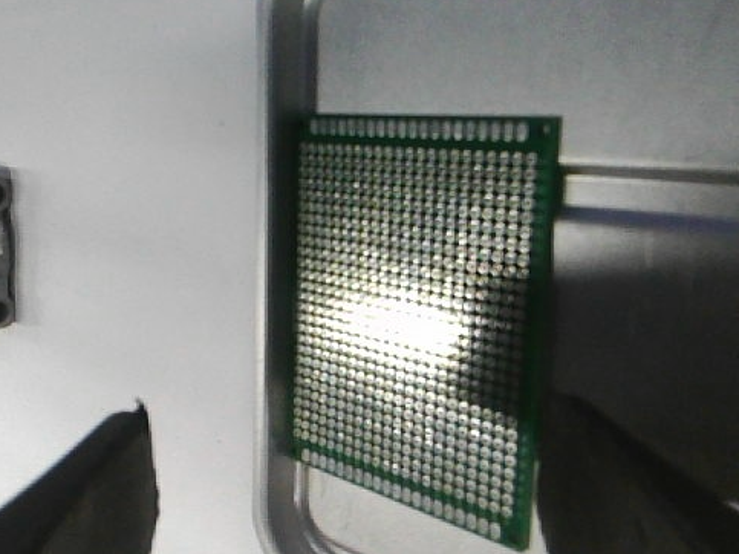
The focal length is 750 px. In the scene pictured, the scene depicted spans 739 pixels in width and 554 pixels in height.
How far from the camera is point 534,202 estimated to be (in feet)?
0.435

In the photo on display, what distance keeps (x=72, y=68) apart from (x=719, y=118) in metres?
0.179

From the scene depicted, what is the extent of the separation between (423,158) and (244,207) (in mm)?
56

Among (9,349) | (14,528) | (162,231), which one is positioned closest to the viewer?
(14,528)

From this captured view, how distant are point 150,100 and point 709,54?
0.455 ft

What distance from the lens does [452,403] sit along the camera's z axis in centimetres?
14.9

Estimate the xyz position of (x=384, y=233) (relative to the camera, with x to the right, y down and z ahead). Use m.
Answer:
(0.003, -0.009, 0.153)

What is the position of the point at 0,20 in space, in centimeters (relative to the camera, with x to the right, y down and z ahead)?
(-12.1, -8.4, 24.0)

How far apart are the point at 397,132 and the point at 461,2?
0.087 ft

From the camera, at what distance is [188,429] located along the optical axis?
20.7 cm

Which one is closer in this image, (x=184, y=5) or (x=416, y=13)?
(x=416, y=13)

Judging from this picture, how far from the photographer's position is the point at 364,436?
164 mm

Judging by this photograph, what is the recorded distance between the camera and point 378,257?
155mm

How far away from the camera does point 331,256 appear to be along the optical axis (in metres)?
0.162

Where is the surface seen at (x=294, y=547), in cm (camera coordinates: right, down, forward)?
(-1.8, 6.3, 17.7)

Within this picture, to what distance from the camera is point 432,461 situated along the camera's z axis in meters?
0.154

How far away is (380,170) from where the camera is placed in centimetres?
15.2

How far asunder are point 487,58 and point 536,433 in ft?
0.222

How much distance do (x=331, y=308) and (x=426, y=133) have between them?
0.044m

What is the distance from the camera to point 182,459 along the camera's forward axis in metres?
0.210

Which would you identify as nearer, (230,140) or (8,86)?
(230,140)

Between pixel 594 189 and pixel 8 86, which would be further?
pixel 8 86

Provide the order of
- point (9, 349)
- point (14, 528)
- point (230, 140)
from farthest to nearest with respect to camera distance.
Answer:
1. point (9, 349)
2. point (230, 140)
3. point (14, 528)
